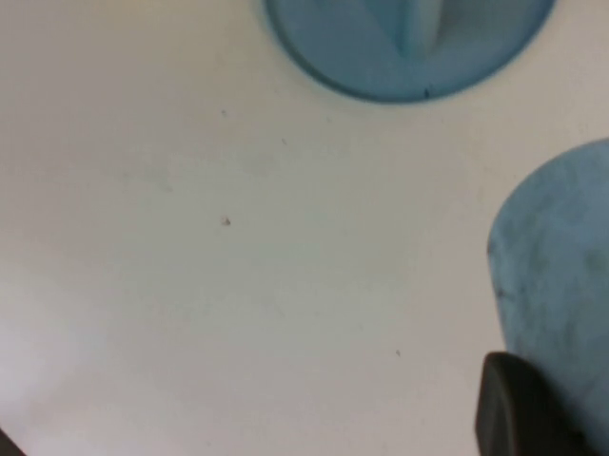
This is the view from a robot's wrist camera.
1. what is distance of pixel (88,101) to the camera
40.4 centimetres
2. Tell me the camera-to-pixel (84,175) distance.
39.9 centimetres
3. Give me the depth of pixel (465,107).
36.8 centimetres
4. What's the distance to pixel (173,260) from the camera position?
38.6 centimetres
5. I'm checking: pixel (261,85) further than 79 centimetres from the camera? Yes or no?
no
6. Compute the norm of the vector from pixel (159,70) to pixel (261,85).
7.2 centimetres
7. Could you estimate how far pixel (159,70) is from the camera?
39.9 centimetres
